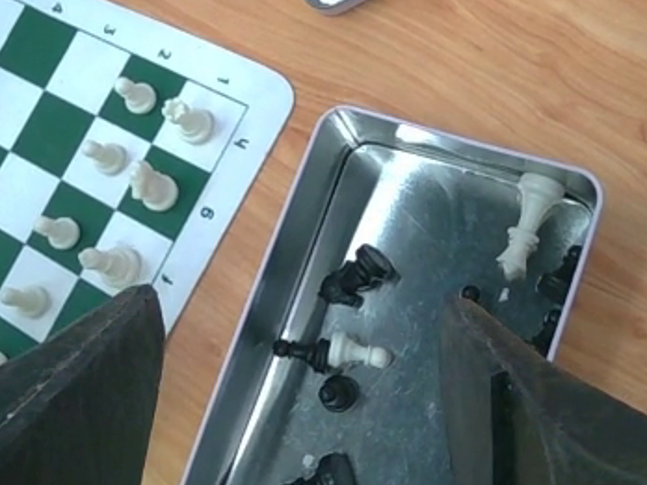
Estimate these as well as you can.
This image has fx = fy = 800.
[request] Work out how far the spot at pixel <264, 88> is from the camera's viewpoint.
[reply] approximately 38.5 cm
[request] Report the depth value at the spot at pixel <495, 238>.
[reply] approximately 34.1 cm
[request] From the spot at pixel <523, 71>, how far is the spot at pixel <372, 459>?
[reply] approximately 18.2 cm
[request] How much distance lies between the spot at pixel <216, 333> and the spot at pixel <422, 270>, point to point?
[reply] approximately 9.9 cm
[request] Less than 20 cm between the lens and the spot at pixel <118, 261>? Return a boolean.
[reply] false
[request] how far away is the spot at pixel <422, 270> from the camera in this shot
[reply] approximately 34.7 cm
